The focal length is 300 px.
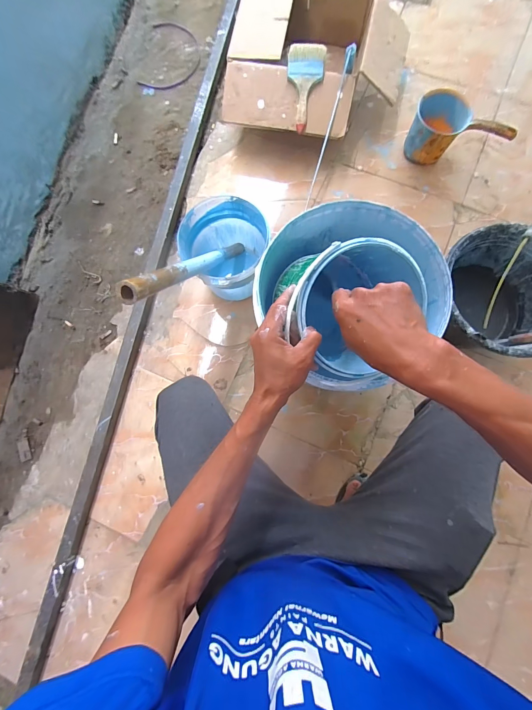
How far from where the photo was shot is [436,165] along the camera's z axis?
35.33 inches

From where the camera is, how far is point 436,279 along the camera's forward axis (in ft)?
1.608

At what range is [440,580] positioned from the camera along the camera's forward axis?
1.388ft

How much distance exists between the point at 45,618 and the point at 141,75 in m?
1.612

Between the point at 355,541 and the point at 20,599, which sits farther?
the point at 20,599

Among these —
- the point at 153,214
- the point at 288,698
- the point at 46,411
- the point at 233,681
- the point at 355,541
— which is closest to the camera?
the point at 288,698

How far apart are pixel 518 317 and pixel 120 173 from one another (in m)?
1.220

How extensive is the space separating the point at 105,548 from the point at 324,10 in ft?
5.341

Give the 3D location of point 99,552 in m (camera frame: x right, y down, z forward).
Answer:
(-0.431, 0.513, 0.773)

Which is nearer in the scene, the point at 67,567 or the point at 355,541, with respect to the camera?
the point at 355,541

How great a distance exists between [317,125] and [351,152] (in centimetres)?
15.4

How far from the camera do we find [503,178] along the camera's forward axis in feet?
2.889

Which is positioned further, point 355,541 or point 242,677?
point 355,541

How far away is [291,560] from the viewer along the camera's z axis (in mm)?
447

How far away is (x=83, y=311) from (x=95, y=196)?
373mm

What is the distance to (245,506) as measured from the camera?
19.83 inches

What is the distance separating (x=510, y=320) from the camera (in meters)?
0.773

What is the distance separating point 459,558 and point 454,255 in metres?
0.576

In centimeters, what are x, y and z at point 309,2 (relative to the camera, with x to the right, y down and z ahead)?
(12.7, -102.8, 86.8)

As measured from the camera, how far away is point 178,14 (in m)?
1.043

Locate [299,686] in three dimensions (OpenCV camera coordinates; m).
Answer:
(0.024, 0.230, 0.207)

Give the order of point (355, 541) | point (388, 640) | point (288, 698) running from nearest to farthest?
point (288, 698) → point (388, 640) → point (355, 541)

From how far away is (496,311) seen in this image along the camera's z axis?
78.8 centimetres
